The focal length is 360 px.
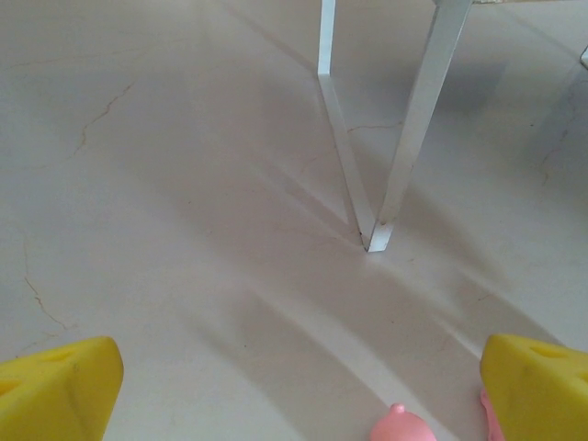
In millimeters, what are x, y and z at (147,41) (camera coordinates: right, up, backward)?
(-157, 191, -383)

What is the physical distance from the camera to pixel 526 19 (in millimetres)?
432

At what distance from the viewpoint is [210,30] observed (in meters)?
0.399

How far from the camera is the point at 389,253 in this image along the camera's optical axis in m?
0.236

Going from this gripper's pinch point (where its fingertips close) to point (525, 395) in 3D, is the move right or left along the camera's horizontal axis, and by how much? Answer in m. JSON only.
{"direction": "right", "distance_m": 0.048}

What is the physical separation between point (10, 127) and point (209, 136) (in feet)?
0.551

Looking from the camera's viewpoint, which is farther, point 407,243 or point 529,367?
point 407,243

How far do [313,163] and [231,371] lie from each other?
0.532 ft

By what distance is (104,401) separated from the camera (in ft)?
0.288

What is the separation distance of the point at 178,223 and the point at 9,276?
105mm

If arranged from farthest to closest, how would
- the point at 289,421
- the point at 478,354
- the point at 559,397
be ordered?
the point at 478,354 → the point at 289,421 → the point at 559,397

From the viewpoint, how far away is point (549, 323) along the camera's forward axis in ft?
0.692

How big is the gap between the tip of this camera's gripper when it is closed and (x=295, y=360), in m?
0.110

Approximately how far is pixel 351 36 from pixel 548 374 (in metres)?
0.404

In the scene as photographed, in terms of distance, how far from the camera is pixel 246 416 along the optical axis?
179 millimetres

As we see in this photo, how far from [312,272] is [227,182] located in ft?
0.316

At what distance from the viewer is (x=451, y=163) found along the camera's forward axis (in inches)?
11.25

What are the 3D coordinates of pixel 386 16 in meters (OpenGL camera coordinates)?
(0.109, 0.241, -0.426)

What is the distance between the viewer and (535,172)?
11.15 inches

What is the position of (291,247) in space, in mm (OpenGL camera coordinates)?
(-2, -18, -238)

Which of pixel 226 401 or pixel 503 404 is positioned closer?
pixel 503 404

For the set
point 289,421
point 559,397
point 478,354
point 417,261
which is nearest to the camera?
point 559,397

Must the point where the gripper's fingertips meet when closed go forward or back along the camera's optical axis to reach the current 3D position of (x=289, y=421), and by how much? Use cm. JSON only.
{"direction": "forward", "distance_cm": 8.5}

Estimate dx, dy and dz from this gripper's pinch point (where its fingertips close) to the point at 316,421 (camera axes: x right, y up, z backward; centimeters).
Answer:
(0.9, -6.5, -8.5)

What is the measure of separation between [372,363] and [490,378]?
0.112 meters

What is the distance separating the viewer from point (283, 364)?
0.194 meters

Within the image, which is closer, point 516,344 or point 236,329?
point 516,344
